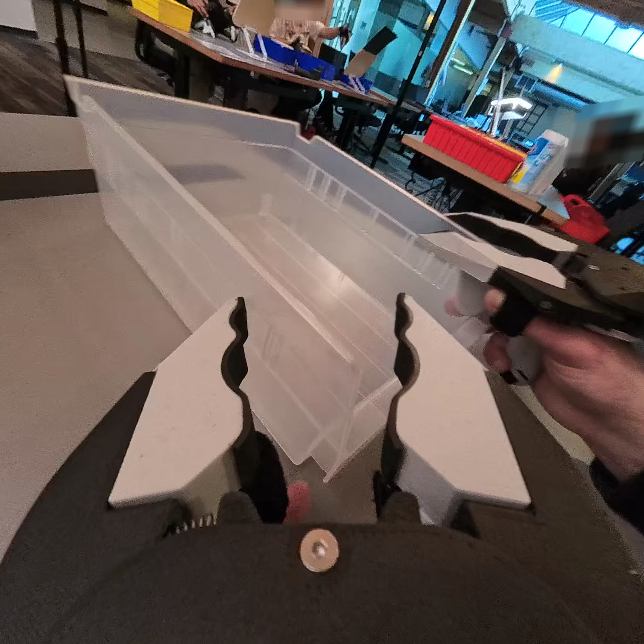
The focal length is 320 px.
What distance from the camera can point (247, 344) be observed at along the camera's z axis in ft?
0.548

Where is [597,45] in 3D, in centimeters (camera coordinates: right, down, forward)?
(415.7, -417.4, 488.9)

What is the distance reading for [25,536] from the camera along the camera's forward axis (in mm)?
54

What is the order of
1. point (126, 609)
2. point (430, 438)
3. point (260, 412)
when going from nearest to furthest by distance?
1. point (126, 609)
2. point (430, 438)
3. point (260, 412)

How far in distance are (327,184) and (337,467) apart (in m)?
0.276

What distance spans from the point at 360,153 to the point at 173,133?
175.31 inches

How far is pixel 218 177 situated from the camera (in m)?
0.324

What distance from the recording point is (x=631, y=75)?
4841 millimetres

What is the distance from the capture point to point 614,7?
4.627 meters

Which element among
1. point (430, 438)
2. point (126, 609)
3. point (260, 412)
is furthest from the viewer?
point (260, 412)

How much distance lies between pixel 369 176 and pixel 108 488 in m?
0.300

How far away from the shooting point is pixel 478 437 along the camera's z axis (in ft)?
0.232

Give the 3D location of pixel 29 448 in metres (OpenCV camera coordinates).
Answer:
(-0.133, 0.058, 0.143)

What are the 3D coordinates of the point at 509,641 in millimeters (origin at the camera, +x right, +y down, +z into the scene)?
(24, 41, 40)

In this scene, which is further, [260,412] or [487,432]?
[260,412]

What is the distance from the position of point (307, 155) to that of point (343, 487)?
1.044 feet

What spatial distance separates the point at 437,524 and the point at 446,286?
0.777 ft

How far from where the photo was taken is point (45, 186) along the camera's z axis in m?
0.291

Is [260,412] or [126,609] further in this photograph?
[260,412]

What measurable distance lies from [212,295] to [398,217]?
0.186 metres

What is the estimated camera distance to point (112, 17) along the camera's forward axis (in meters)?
5.036

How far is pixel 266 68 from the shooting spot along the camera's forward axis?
1906mm
